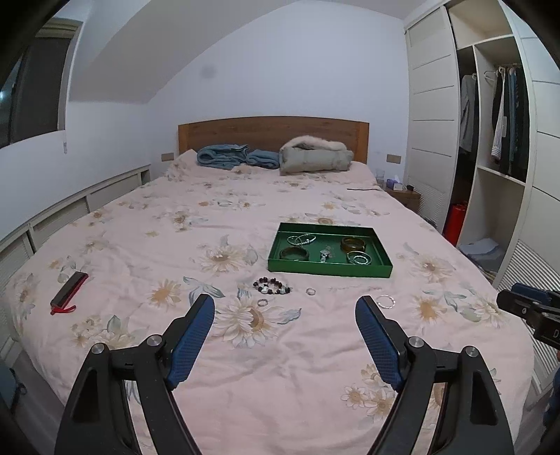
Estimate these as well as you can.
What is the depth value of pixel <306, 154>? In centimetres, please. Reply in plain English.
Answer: Seen from the camera, pixel <306, 154> lies at a depth of 148.0 cm.
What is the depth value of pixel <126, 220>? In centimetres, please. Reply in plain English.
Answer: Seen from the camera, pixel <126, 220> lies at a depth of 77.1 cm.
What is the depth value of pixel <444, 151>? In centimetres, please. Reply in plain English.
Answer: Seen from the camera, pixel <444, 151> lies at a depth of 126.6 cm.
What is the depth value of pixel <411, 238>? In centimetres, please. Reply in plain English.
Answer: Seen from the camera, pixel <411, 238> lies at a depth of 65.8 cm.
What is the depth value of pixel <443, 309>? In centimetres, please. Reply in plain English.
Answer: Seen from the camera, pixel <443, 309> lies at a depth of 35.2 cm.
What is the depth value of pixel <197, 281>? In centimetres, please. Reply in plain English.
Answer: Seen from the camera, pixel <197, 281> lies at a depth of 44.8 cm.
